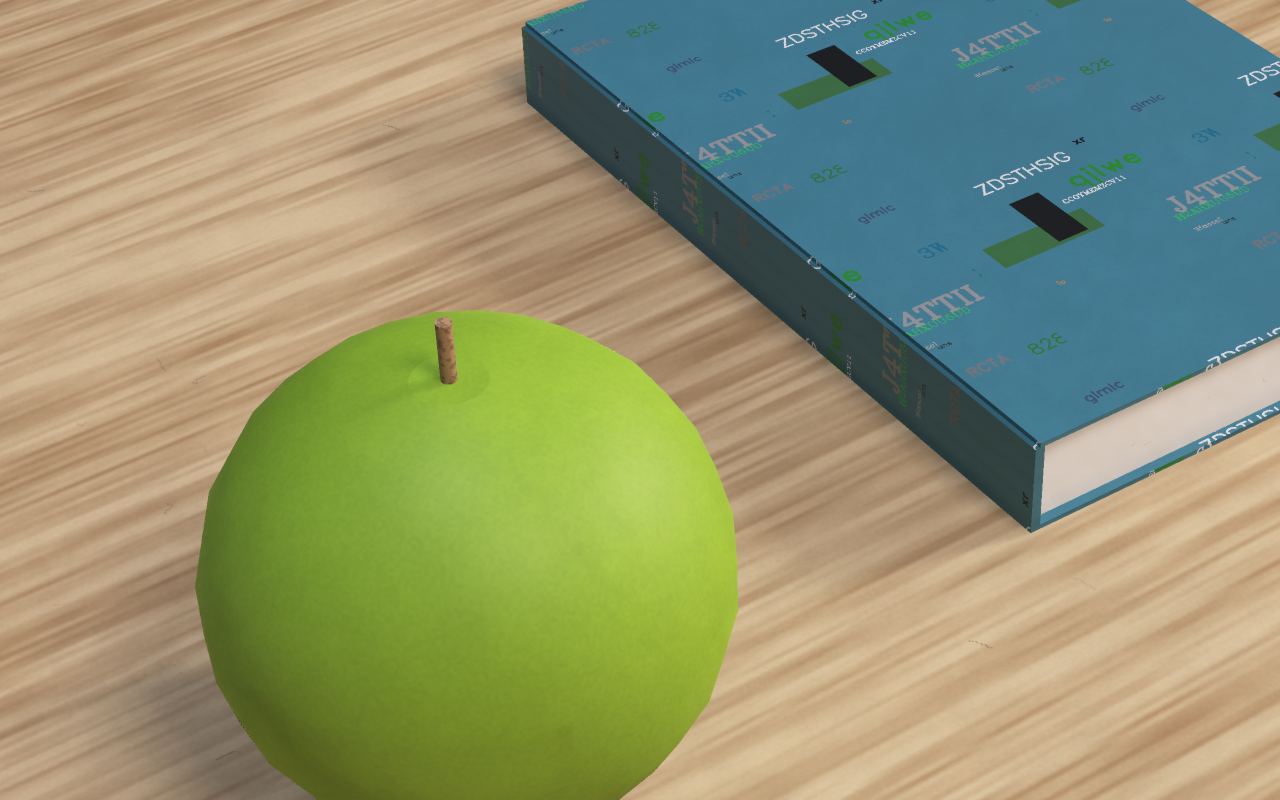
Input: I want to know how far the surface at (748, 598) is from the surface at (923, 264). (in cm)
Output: Best guess: 7.8 cm.
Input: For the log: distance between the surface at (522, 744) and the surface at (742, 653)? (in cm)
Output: Roughly 7.9 cm.
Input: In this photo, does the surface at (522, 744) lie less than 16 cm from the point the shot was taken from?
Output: No.
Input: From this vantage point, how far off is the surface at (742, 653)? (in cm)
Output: About 46.4 cm.
